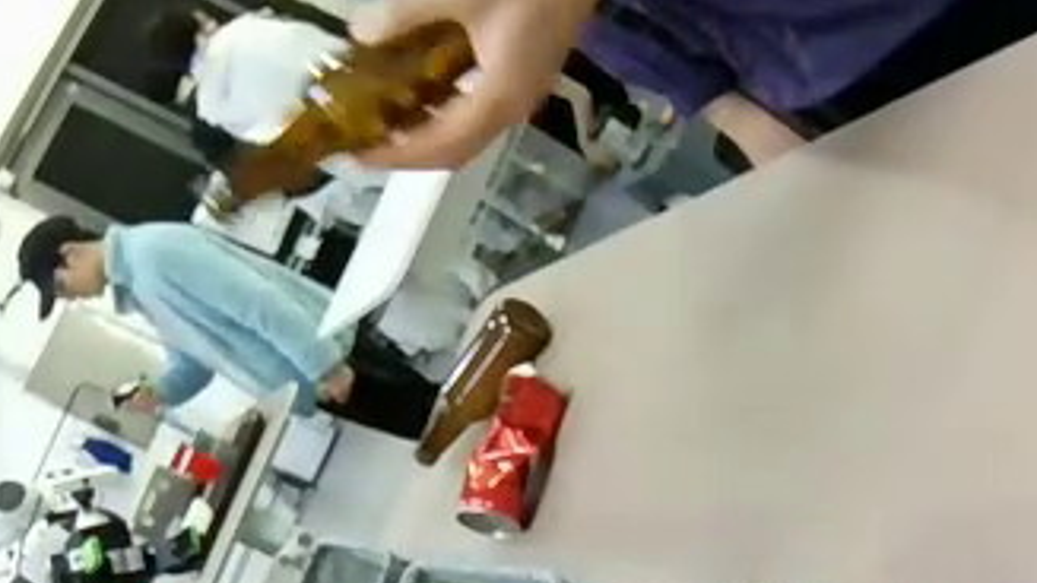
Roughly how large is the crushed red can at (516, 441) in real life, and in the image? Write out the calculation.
Real span: about 12.2 cm
Endpoints: (485, 534), (538, 378)
Span in pixels = sqrt((538 - 485)^2 + (534 - 378)^2) = 165 px
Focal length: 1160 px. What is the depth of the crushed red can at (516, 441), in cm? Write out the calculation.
Depth = focal length * real span / span in pixels = 1160 * 12.2 / 165 = 85.8 cm
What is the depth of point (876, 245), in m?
0.545
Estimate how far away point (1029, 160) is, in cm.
44.8
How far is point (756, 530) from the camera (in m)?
0.546
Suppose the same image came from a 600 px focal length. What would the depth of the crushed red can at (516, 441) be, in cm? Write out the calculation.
Depth = focal length * real span / span in pixels = 600 * 12.2 / 165 = 44.4 cm
